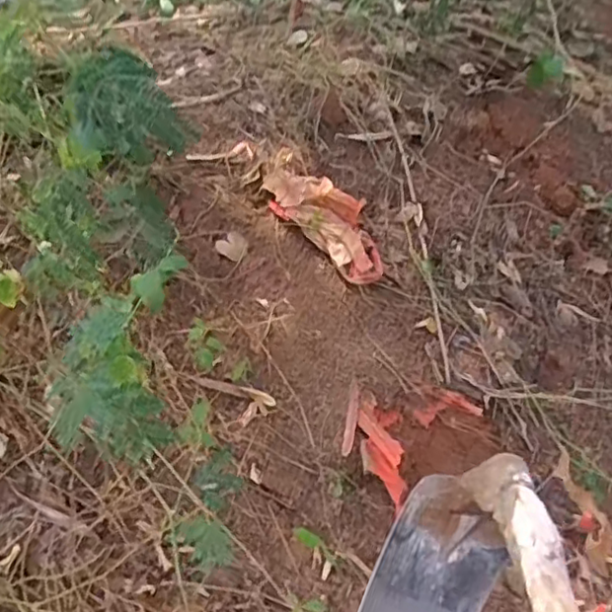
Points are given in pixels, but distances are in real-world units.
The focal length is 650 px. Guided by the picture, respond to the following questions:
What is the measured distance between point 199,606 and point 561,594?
0.688 m

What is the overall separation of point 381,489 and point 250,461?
26.1 centimetres

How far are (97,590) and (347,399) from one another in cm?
58.6

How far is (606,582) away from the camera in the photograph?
130.4 cm

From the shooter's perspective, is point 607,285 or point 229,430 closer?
point 229,430

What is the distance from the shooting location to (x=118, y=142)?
0.789 metres

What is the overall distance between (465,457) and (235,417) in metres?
0.495

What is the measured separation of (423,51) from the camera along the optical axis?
2.378m

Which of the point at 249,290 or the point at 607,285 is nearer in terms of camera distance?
the point at 249,290

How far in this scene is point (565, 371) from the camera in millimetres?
1553

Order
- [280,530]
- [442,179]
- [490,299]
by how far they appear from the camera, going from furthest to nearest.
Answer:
1. [442,179]
2. [490,299]
3. [280,530]

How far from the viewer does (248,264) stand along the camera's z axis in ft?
4.855

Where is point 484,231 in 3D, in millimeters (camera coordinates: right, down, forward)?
(462, -193, 1676)

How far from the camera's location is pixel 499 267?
158.7 centimetres

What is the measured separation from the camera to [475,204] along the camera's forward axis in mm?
1723

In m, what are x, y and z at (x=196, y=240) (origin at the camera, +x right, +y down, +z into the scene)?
(-0.241, -0.145, 1.427)

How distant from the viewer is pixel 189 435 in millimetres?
1204

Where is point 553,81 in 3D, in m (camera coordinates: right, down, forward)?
(0.854, -0.776, 2.234)

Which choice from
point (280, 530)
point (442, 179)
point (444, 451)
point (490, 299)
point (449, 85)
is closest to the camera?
point (280, 530)

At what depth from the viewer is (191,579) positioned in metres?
1.109

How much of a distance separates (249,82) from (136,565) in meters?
1.467

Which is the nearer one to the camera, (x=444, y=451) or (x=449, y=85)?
(x=444, y=451)

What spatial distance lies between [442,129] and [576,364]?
31.89 inches
